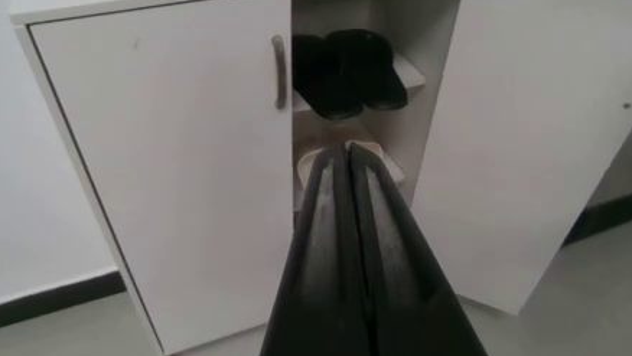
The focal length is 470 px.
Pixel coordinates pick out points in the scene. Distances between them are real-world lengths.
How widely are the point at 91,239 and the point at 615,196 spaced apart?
4.172 ft

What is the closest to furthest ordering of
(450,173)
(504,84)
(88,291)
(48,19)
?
(48,19) < (504,84) < (450,173) < (88,291)

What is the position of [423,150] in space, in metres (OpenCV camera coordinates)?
(0.179, -0.046, 0.794)

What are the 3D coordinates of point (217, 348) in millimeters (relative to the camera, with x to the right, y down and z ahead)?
(-212, 364, 1010)

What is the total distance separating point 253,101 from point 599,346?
1.038 meters

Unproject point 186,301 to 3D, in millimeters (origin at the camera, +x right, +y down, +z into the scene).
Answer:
(-211, 203, 770)

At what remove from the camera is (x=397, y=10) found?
2.604ft

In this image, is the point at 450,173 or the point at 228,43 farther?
the point at 450,173

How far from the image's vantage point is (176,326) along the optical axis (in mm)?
805

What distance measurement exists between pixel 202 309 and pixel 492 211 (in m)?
0.521

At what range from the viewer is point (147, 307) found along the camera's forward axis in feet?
2.412

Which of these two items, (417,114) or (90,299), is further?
(90,299)

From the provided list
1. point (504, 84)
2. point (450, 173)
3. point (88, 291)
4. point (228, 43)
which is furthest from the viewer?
point (88, 291)

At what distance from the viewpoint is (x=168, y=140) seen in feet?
1.812

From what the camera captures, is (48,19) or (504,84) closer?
(48,19)

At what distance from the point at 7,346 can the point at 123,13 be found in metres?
0.927

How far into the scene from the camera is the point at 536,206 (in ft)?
2.523

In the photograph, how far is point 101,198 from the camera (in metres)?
0.562

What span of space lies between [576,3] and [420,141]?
0.307 metres

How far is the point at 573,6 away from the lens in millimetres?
559

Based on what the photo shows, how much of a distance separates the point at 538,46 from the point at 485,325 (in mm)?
734

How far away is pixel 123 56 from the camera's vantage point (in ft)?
1.533

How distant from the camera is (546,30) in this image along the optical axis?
1.941 feet
